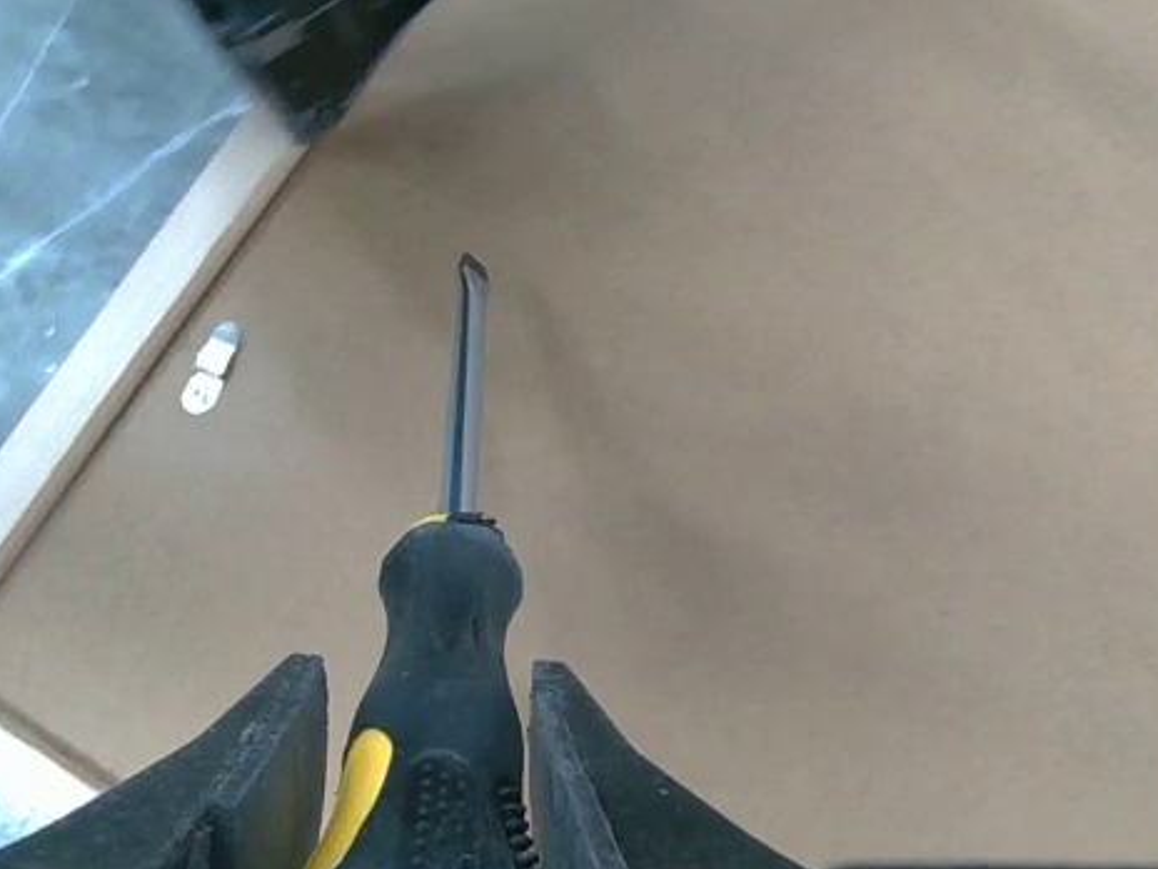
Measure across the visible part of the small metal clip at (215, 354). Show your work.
Real size ≈ 2.6 cm
Opposite edges: (192, 412), (229, 322)
Size in the image = √((229 - 192)² + (412 - 322)²) = 97 px
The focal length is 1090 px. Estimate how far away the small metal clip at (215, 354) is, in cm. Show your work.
Distance = focal length × real size / size in the image = 1090 × 2.6 / 97 = 29.2 cm
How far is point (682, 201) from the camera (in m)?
0.287
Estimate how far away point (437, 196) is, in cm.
28.8
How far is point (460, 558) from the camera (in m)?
0.150
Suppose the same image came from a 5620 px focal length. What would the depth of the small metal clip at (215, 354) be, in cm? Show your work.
Distance = focal length × real size / size in the image = 5620 × 2.6 / 97 = 150.6 cm
